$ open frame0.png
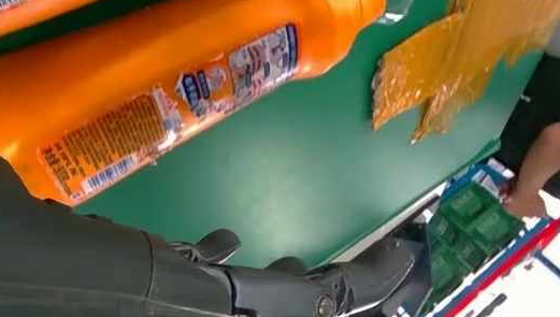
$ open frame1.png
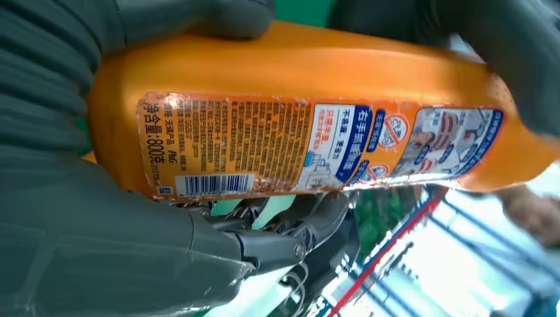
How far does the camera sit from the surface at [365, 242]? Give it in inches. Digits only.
107.6
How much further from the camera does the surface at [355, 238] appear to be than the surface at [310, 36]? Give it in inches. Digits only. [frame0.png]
20.5
